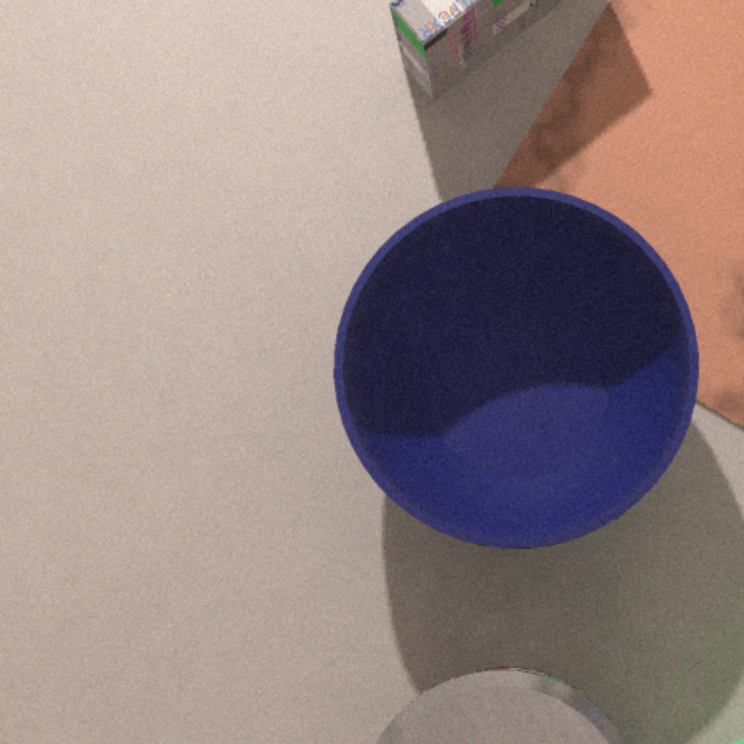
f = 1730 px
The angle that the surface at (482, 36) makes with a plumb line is 0 deg.
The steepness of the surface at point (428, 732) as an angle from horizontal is 0 deg.
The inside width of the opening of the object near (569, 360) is 101 mm.
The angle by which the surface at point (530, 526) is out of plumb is 25 deg.
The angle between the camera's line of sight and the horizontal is 79 deg.
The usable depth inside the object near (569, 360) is 50 mm.
